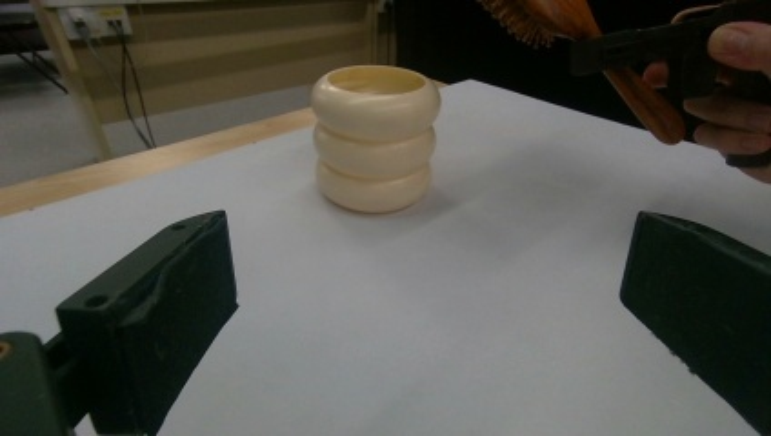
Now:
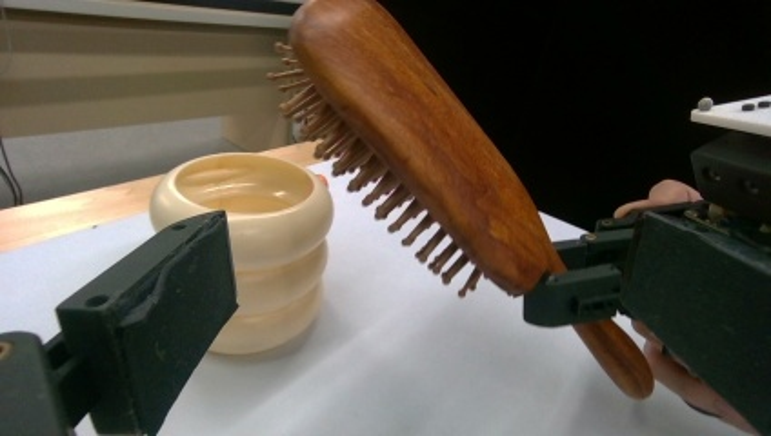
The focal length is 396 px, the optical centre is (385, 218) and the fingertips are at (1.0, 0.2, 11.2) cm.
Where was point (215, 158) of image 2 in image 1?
[346, 72]
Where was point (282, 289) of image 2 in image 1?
[402, 161]
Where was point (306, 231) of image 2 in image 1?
[421, 112]
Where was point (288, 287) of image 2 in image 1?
[406, 158]
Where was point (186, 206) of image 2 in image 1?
[338, 96]
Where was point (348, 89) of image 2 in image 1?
out of view
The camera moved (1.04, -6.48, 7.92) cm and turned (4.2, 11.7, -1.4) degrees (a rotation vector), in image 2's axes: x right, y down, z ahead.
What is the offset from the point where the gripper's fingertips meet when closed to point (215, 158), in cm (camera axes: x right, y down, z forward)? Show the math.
Match in image 1: (346, 72)
Lens distortion: small
Corrected for the turn = (346, 72) rotated by (-4.2, -11.7, 1.4) degrees = (267, 97)
Disparity in y = 97 - 158 = -61 px
Pixels from centre = 97 - 218 = -121 px
Depth = (focal length · move down - pixels from centre · move ahead) / disparity = (396 · (-6.48) - (-121) · 7.92) / (-61) = (-2566.08 - (-958.32)) / (-61) = -1607.76 / (-61) = 26.4 cm
Right of the camera = (x - centre x) · depth / focal length = (215 - 385) · 26.4 / 396 = -11.3 cm
Down from the camera = (y - centre y) · depth / focal length = (158 - 218) · 26.4 / 396 = -4.0 cm
Offset = (right, down, depth) - fingertips = (-11.3, -4.0, 26.4) - (1.0, 0.2, 11.2) = (-12.3, -4.2, 15.2) cm
Would the fingertips close on that exact spot? no
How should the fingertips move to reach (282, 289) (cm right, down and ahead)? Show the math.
Match in image 1: (402, 161)
Lens distortion: small
Corrected for the turn = (402, 161) rotated by (-4.2, -11.7, 1.4) degrees = (322, 189)
Disparity in y = 189 - 289 = -100 px
Pixels from centre = 189 - 218 = -29 px
Depth = (focal length · move down - pixels from centre · move ahead) / disparity = (396 · (-6.48) - (-29) · 7.92) / (-100) = (-2566.08 - (-229.68)) / (-100) = -2336.4 / (-100) = 23.4 cm
Right of the camera = (x - centre x) · depth / focal length = (282 - 385) · 23.4 / 396 = -6.1 cm
Down from the camera = (y - centre y) · depth / focal length = (289 - 218) · 23.4 / 396 = 4.2 cm
Offset = (right, down, depth) - fingertips = (-6.1, 4.2, 23.4) - (1.0, 0.2, 11.2) = (-7.1, 4.0, 12.2) cm
Would the fingertips close on that exact spot? no
